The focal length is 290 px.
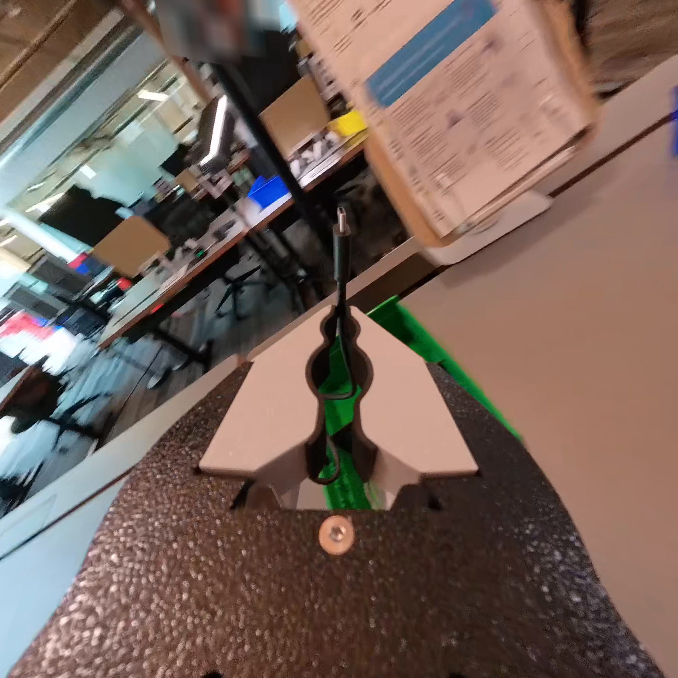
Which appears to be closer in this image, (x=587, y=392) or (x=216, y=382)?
(x=587, y=392)

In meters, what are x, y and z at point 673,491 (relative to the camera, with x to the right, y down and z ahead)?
(0.313, 0.143, 0.267)

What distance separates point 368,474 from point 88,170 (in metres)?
7.184

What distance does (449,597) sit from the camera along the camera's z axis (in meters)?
0.043

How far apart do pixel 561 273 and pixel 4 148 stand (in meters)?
7.804

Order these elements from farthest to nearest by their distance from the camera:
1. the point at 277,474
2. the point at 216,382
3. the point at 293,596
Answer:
the point at 216,382, the point at 277,474, the point at 293,596

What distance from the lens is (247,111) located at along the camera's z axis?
67.0 cm

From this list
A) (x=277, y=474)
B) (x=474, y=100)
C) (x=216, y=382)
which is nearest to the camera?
(x=277, y=474)

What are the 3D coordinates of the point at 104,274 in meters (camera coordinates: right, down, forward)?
(-3.051, -0.829, 3.699)

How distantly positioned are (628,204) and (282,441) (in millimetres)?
676

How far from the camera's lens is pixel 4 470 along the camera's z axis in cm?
327.9

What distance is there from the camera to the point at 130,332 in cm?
182.8

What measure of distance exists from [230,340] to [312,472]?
2.598 m

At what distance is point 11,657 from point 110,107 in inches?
280.25

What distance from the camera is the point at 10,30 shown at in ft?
12.543

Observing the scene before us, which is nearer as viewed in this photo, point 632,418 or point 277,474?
point 277,474

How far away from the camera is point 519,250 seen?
53.1 cm

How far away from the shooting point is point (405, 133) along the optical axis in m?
0.459

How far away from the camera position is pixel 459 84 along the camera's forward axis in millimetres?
445

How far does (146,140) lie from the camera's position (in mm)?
4897

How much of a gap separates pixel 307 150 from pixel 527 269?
5.139 ft

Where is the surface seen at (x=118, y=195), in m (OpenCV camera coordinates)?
(-3.831, -2.485, 4.947)

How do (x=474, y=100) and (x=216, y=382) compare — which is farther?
(x=216, y=382)
